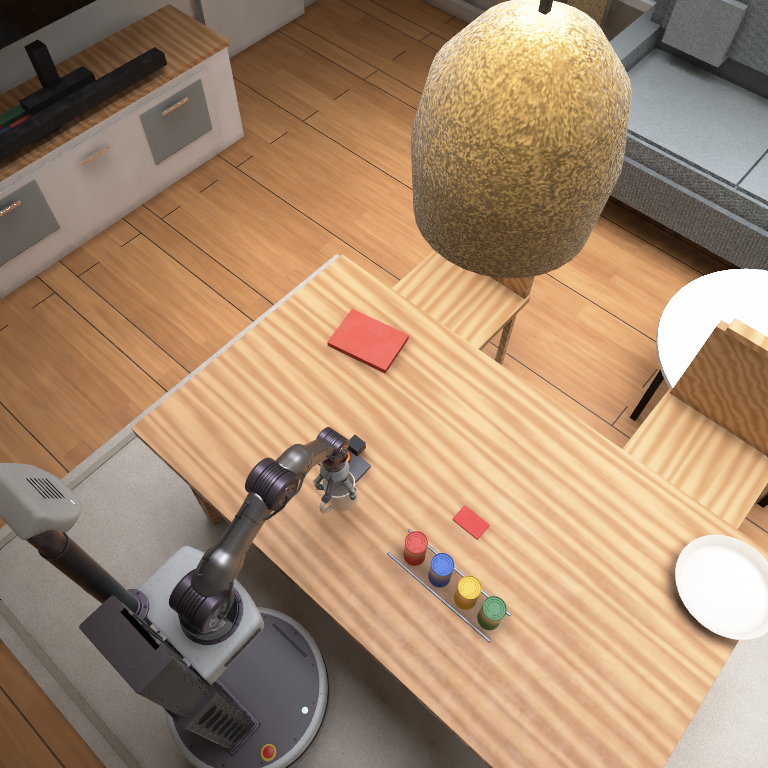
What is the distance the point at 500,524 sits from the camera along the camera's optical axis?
203.1 centimetres

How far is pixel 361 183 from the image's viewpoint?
382.8 cm

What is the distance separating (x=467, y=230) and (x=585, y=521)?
4.306 feet

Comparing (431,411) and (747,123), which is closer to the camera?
(431,411)

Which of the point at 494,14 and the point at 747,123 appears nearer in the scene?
the point at 494,14

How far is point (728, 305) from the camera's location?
112.26 inches

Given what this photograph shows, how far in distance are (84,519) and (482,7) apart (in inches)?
152.69

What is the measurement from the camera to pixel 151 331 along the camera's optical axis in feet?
10.84

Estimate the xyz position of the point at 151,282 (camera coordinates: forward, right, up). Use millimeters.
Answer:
(3455, -1134, 495)

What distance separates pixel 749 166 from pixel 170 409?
2.66m

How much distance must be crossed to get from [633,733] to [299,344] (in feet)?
4.81

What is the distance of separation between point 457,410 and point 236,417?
0.69m

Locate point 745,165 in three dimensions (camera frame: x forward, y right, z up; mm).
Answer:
(3123, 1594, 963)

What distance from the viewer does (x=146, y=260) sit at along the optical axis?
3527 mm

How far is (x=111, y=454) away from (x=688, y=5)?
3242 mm

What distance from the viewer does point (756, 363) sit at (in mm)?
2228

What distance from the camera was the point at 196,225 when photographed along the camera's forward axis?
3.65 m

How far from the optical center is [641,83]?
3414 mm

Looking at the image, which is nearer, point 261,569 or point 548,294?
point 261,569

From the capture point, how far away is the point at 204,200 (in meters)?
3.75

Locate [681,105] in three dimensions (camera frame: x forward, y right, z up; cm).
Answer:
(333.2, 139.9, 131.0)

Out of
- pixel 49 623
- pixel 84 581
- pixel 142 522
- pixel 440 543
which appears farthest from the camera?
pixel 142 522

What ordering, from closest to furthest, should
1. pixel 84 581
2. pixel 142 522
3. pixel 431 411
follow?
pixel 84 581 → pixel 431 411 → pixel 142 522
